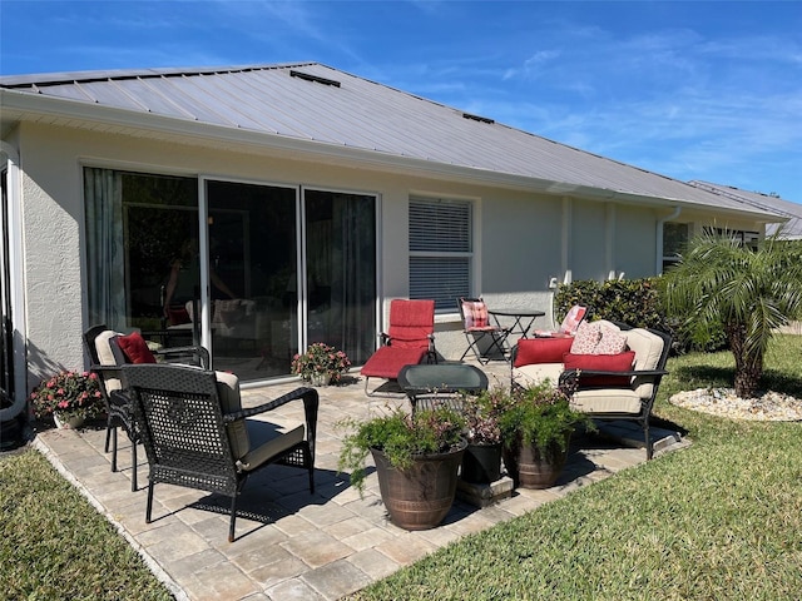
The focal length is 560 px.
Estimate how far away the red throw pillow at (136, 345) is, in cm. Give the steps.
Edges: (132, 332), (151, 363)
True span ≈ 28.4 cm
Span in the image = √((151 - 132)² + (363 - 332)²) = 36 px
Distance = focal length · true span / span in the image = 560 · 28.4 / 36 = 441.8 cm
